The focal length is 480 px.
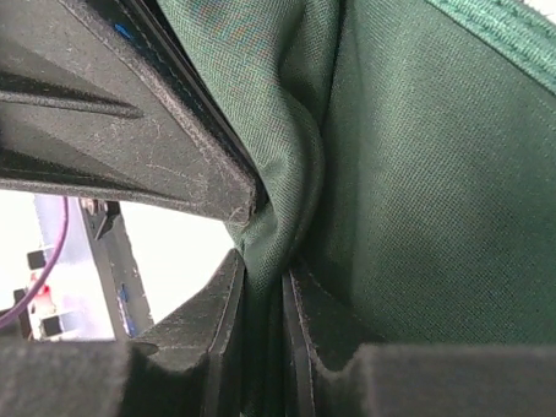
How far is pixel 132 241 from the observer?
0.304 meters

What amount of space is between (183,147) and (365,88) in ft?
0.147

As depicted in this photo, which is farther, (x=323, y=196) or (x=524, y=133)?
(x=323, y=196)

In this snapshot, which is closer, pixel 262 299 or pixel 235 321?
pixel 235 321

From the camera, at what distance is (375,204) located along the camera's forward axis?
0.112 m

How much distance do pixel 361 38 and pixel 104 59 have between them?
0.058m

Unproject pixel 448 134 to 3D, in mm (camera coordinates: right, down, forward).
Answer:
(34, -15, 96)

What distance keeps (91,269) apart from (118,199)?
13.86 inches

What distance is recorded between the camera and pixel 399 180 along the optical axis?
0.346 ft

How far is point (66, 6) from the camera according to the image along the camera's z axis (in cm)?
9.6

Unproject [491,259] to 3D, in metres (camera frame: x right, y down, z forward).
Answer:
(0.041, 0.010, 0.093)

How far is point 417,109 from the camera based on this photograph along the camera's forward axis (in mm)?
100

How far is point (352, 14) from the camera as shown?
0.110m

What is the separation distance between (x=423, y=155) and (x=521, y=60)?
0.026m

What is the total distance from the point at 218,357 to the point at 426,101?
2.57 inches

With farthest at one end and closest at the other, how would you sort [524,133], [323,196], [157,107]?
[323,196]
[157,107]
[524,133]

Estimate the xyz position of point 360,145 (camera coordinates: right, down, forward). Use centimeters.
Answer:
(2.0, -1.5, 11.4)

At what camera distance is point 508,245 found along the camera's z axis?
9.0cm

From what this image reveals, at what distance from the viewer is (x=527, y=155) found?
84mm

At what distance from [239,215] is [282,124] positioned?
2.5cm

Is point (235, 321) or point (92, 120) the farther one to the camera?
point (92, 120)

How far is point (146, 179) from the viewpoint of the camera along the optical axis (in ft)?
0.393

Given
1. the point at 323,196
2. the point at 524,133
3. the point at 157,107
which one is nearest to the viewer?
the point at 524,133
